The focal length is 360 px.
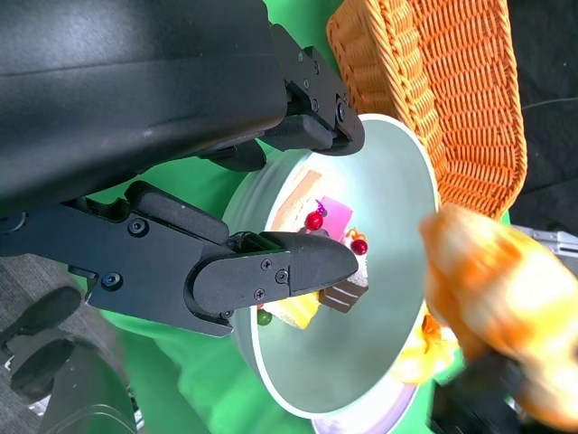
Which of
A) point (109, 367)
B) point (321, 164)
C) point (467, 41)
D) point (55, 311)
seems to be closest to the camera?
point (321, 164)

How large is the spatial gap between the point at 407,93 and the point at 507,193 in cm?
20.8

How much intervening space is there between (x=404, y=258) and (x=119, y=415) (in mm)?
367

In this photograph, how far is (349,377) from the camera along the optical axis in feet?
0.868

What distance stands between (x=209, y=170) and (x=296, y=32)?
14.1cm

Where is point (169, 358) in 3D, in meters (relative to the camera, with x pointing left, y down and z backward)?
(0.096, 0.107, -0.268)

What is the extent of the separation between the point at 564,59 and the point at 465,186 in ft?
1.834

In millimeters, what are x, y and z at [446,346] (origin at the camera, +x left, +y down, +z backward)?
(-155, 131, -360)

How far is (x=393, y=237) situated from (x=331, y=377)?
126 millimetres

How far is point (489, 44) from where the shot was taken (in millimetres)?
358

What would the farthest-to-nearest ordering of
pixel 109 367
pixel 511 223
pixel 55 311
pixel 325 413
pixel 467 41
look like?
1. pixel 511 223
2. pixel 55 311
3. pixel 109 367
4. pixel 467 41
5. pixel 325 413

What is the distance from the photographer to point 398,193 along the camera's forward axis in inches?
11.51

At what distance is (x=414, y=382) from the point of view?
0.333 metres

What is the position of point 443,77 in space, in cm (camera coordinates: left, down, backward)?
(-16.6, -15.8, -39.4)

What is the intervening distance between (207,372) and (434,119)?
0.358 m

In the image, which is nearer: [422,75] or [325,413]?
[325,413]

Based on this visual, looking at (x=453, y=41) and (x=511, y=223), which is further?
(x=511, y=223)

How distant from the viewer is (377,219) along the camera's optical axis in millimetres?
308

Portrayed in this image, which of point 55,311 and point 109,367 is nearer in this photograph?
point 109,367

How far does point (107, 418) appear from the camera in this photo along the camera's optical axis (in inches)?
15.05

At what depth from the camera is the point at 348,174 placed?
0.283m

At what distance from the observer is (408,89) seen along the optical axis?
0.270 meters

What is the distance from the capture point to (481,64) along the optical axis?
0.371 m
